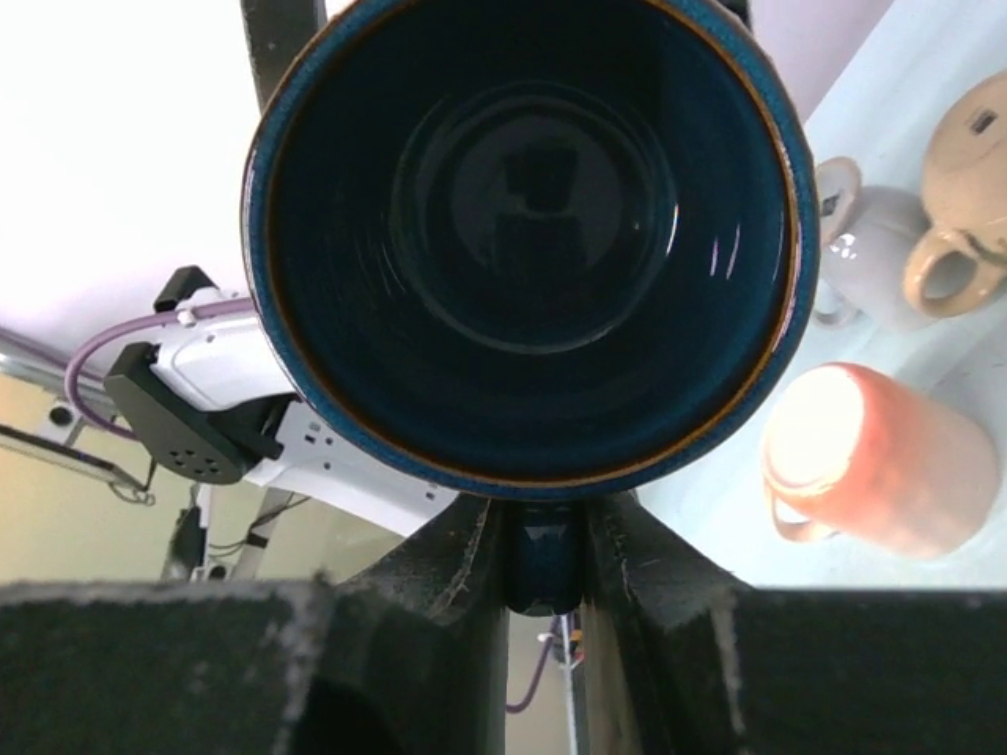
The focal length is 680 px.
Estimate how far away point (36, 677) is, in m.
0.032
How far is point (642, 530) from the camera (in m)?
0.095
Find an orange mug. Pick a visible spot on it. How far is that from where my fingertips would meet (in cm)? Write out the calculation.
Where the fingertips would meet: pixel (547, 458), depth ≈ 14.9 cm
Orange mug: pixel (880, 463), depth ≈ 32.1 cm
Forward = object depth − fingertip depth = 32.1 − 14.9 = 17.2 cm
Right of the fingertips ≈ 15.8 cm
Down from the fingertips ≈ 2.2 cm
Distance = √(forward² + right² + down²) = √(17.2² + 15.8² + 2.2²) = 23.5 cm
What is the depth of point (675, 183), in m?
0.114
